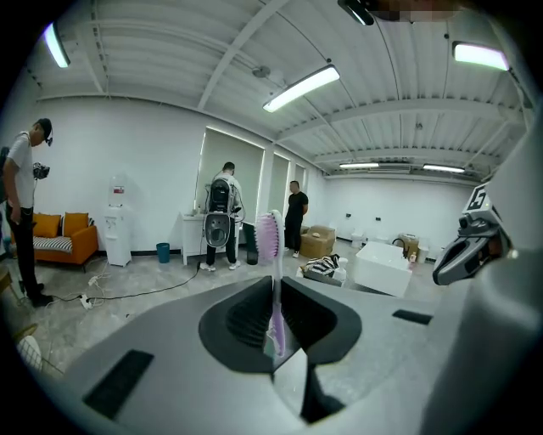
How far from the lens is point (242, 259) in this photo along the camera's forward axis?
222.1 centimetres

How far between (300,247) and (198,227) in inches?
82.50

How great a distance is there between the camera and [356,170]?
409.9 cm

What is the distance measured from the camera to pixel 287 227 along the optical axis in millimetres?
2754

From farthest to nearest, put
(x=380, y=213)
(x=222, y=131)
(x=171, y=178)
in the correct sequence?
1. (x=380, y=213)
2. (x=222, y=131)
3. (x=171, y=178)

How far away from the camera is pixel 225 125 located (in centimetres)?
225.3

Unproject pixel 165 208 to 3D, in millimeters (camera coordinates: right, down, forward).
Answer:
(-1815, -125, 1757)

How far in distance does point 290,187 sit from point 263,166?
0.945 metres

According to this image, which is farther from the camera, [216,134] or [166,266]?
[216,134]

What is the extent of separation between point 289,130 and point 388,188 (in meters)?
3.744

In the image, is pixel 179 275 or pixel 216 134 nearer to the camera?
pixel 179 275

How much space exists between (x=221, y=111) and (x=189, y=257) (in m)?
2.706

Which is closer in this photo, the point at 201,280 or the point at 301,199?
the point at 201,280

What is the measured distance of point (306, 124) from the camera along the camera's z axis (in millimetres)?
2210

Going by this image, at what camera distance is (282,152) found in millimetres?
3401

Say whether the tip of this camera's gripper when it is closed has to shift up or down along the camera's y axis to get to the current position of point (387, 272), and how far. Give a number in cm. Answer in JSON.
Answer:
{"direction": "down", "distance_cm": 60.2}

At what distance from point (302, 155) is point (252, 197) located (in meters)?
1.986

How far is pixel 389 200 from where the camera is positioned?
11.144 ft

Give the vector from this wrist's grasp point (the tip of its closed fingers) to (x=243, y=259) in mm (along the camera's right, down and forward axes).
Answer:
(-567, 738, 2114)

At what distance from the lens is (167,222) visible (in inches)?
71.00

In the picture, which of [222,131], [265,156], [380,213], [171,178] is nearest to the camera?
[171,178]

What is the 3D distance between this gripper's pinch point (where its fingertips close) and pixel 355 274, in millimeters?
1759

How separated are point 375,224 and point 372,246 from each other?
2.355 meters

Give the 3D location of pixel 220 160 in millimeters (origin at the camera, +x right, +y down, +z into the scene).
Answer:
(-1081, -1129, 2349)

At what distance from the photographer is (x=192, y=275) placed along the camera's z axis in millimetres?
1477

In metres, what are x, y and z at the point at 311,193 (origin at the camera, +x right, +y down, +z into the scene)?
(1.366, -0.821, 4.459)

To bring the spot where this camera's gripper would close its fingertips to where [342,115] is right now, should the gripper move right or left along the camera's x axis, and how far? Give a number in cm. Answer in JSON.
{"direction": "right", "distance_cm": 113.2}
